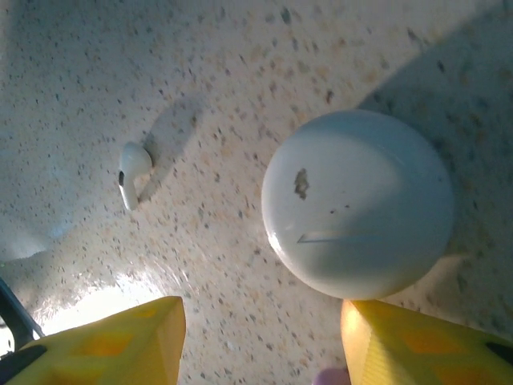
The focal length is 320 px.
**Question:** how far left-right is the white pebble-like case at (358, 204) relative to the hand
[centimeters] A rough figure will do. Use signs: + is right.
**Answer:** +2

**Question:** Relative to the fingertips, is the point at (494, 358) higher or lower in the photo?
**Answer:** lower

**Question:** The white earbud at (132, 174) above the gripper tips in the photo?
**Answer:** yes

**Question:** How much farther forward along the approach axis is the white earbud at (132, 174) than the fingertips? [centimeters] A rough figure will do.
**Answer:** 6

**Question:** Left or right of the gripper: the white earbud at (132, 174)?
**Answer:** left

